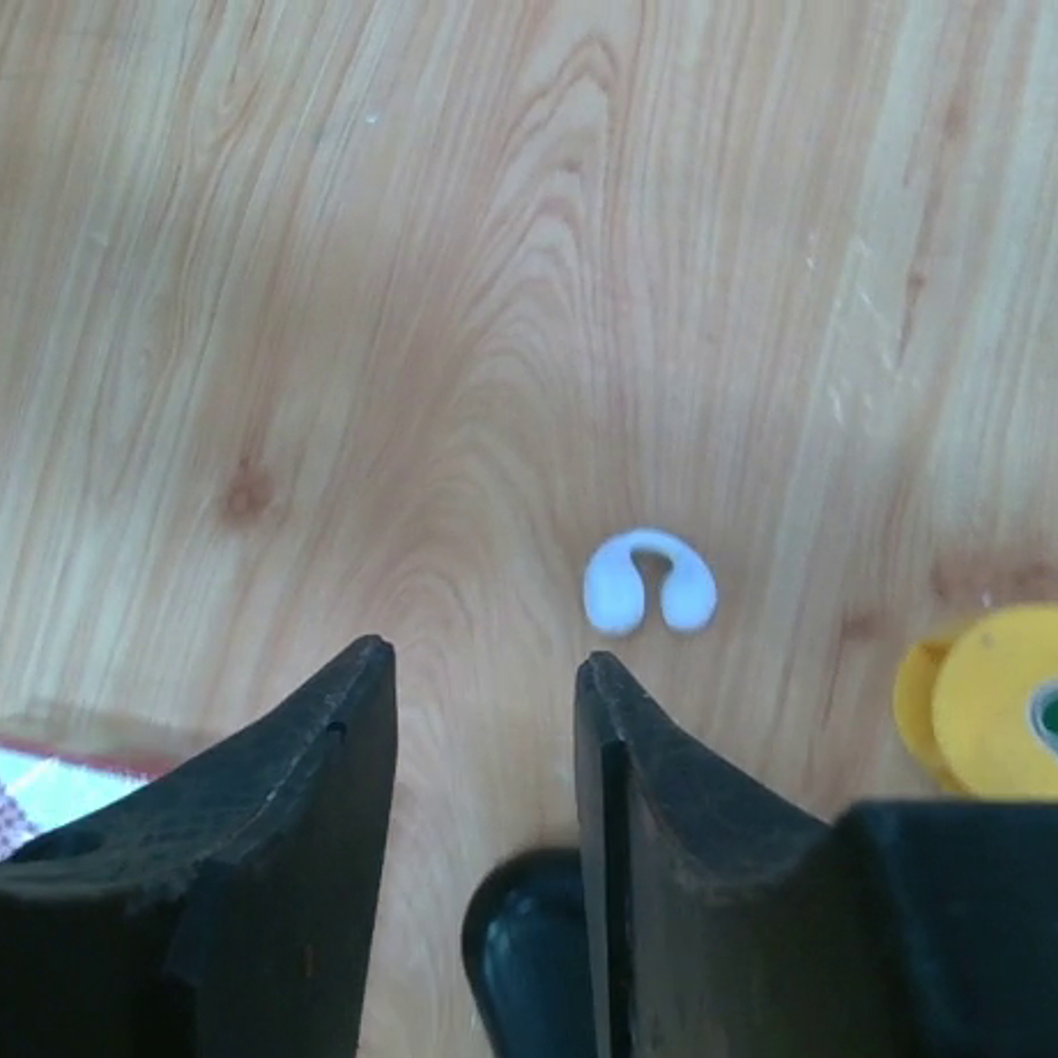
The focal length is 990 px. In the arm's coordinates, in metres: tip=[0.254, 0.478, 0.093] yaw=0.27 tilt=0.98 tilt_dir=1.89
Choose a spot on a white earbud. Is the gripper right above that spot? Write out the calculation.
White earbud: at (615, 587)
Where the gripper would land: (522, 660)
Error right in the image ~ 0.021 m
Error up in the image ~ 0.016 m
Image right, in the arm's axes = (cos(yaw), sin(yaw)) = (cos(0.27), sin(0.27)) = (0.964, 0.267)
Image up, in the arm's axes = (-sin(yaw), cos(yaw)) = (-0.267, 0.964)
Move = error right * image right + error up * image up = 0.021 * (0.964, 0.267) + 0.016 * (-0.267, 0.964) = (0.016, 0.021) m
New position = tip + move = (0.254, 0.478) + (0.016, 0.021) = (0.270, 0.499) m
Length of the move = sqrt(0.016**2 + 0.021**2) = 0.026 m
Lined up (within 0.02 m)? 0.026 >= 0.02, so no
